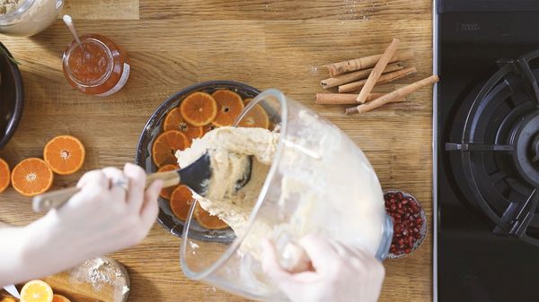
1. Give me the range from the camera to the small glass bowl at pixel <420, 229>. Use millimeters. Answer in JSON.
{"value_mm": 1043}
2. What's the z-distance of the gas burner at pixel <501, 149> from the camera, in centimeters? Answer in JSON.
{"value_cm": 102.8}
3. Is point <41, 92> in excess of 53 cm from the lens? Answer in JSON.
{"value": true}
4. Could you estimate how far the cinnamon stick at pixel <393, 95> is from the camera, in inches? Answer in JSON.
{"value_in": 41.8}
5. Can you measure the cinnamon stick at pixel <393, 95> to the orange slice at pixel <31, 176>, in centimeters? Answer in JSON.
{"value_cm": 52.0}
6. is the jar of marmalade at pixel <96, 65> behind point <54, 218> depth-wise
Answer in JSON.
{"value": true}
